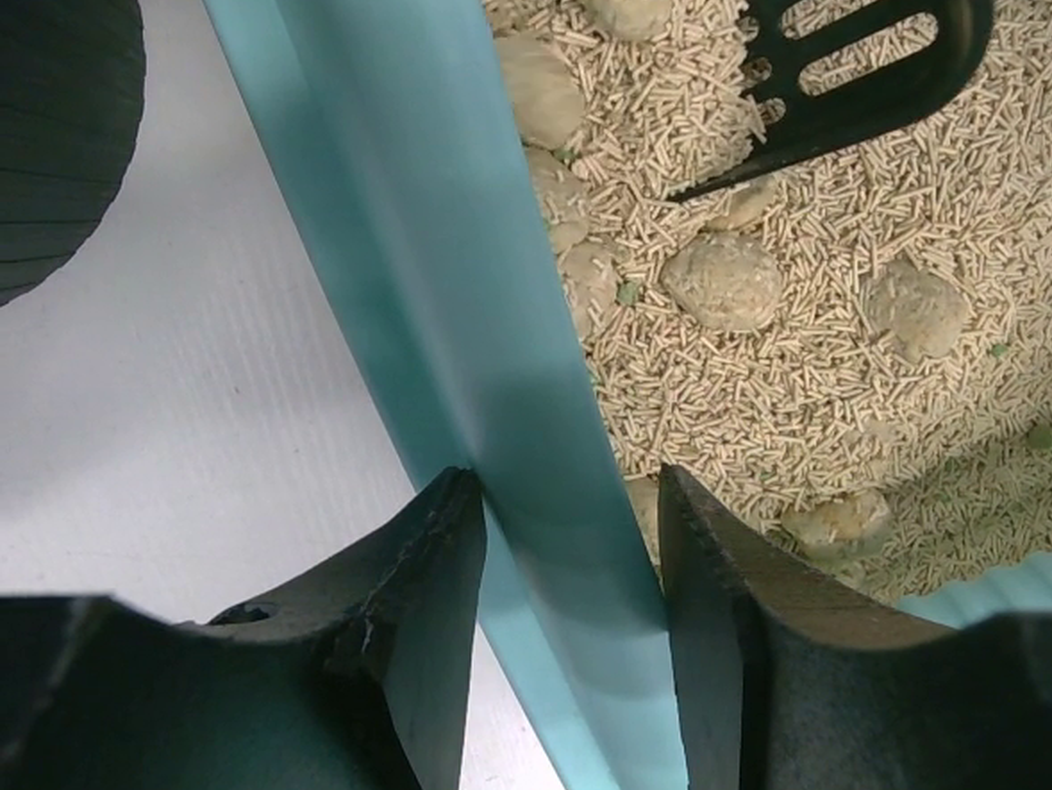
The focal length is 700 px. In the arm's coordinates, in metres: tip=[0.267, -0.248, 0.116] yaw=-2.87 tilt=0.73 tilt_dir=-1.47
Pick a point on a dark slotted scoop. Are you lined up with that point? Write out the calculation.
Dark slotted scoop: pixel (899, 93)
Going straight down, the gripper lands at: (572, 479)
Offset right in the image ≈ 0.083 m
Offset up in the image ≈ 0.087 m
Image right, in the arm's axes = (cos(yaw), sin(yaw)) = (cos(-2.87), sin(-2.87)) = (-0.963, -0.268)
Image up, in the arm's axes = (-sin(yaw), cos(yaw)) = (0.268, -0.963)
Move = offset right × image right + offset up × image up = 0.083 × (-0.963, -0.268) + 0.087 × (0.268, -0.963) = (-0.057, -0.106) m
Goal = tip + move = (0.267, -0.248) + (-0.057, -0.106) = (0.210, -0.354) m
Distance to move = √((-0.057)² + (-0.106)²) = 0.120 m
Lined up (within 0.02 m)? 0.120 ≥ 0.02, so no
